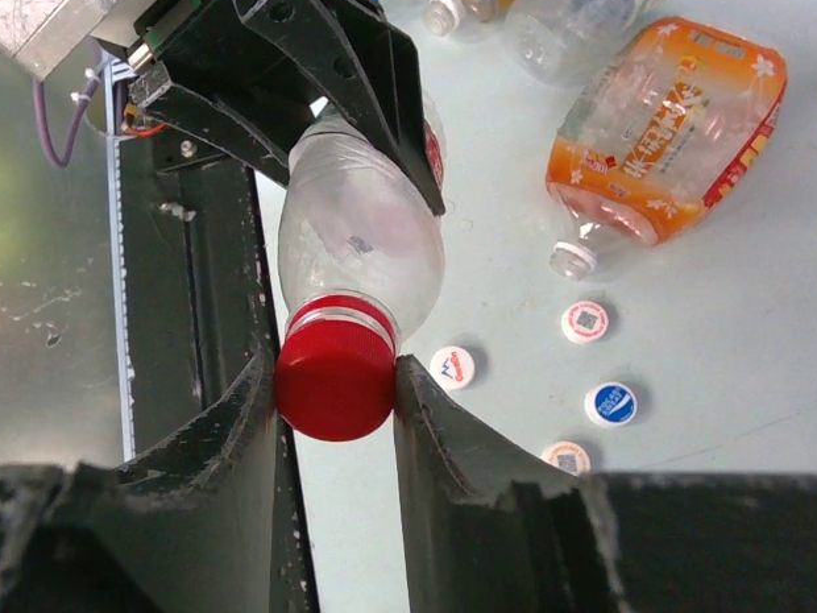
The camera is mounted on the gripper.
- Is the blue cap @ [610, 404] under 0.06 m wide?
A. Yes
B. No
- A
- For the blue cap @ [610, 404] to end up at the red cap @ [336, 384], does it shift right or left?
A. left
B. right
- A
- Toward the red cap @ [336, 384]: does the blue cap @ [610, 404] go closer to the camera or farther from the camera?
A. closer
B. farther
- A
